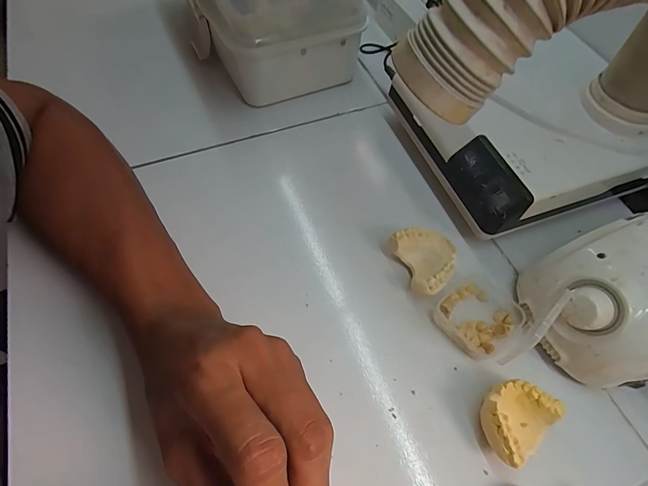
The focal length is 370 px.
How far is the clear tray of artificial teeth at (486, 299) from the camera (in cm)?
28.6
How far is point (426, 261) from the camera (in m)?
0.302
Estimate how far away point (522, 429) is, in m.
0.242
